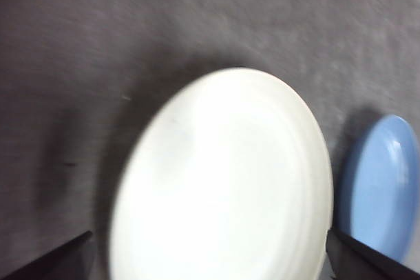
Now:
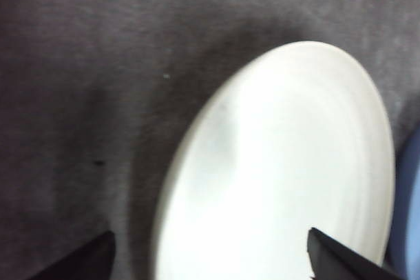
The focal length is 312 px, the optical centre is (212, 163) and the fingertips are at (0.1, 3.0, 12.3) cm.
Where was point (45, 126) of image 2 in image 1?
[26, 135]
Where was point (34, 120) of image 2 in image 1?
[18, 130]
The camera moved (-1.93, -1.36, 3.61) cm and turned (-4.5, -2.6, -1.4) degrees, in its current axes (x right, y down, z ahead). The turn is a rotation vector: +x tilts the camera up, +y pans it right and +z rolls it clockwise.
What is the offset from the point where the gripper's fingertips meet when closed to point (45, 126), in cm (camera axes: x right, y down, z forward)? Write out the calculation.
In image 1: (26, 135)
Lens distortion: small
Without the rotation = (26, 135) rotated by (4.5, 2.6, 1.4) degrees = (44, 107)
Shift in y = 107 - 126 = -19 px
Pixels from centre = 107 - 163 = -56 px
Depth = (focal length · move down - pixels from centre · move ahead) / shift = (312 · (-1.36) - (-56) · 3.61) / (-19) = (-424.32 - (-202.16)) / (-19) = -222.16 / (-19) = 11.7 cm
Right of the camera = (x - centre x) · depth / focal length = (45 - 212) · 11.7 / 312 = -6.3 cm
Down from the camera = (y - centre y) · depth / focal length = (126 - 163) · 11.7 / 312 = -1.4 cm
Offset = (right, down, depth) - fingertips = (-6.3, -1.4, 11.7) - (0.1, 3.0, 12.3) = (-6.4, -4.4, -0.6) cm
Is that point where the fingertips would close? no
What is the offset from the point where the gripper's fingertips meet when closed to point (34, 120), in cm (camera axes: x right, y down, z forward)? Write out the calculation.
In image 1: (18, 130)
Lens distortion: small
Without the rotation = (18, 130) rotated by (4.5, 2.6, 1.4) degrees = (36, 102)
Shift in y = 102 - 120 = -18 px
Pixels from centre = 102 - 163 = -61 px
Depth = (focal length · move down - pixels from centre · move ahead) / shift = (312 · (-1.36) - (-61) · 3.61) / (-18) = (-424.32 - (-220.21)) / (-18) = -204.11 / (-18) = 11.3 cm
Right of the camera = (x - centre x) · depth / focal length = (34 - 212) · 11.3 / 312 = -6.4 cm
Down from the camera = (y - centre y) · depth / focal length = (120 - 163) · 11.3 / 312 = -1.6 cm
Offset = (right, down, depth) - fingertips = (-6.4, -1.6, 11.3) - (0.1, 3.0, 12.3) = (-6.5, -4.6, -1.0) cm
Is that point where the fingertips would close? no
